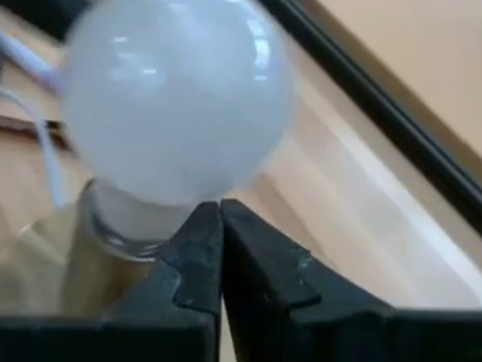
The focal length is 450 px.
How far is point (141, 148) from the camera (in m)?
0.110
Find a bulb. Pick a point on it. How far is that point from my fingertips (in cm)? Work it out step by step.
Where the fingertips would meet: at (223, 228), depth ≈ 10.9 cm
Bulb: at (178, 90), depth ≈ 10.5 cm
Ahead = object depth - fingertip depth = 10.5 - 10.9 = -0.4 cm
Right of the fingertips ≈ -1.1 cm
Down from the fingertips ≈ -3.3 cm
Total distance = sqrt(ahead^2 + right^2 + down^2) = sqrt((-0.4)^2 + (-1.1)^2 + (-3.3)^2) = 3.5 cm
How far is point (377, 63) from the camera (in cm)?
44.8
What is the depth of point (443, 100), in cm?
43.4
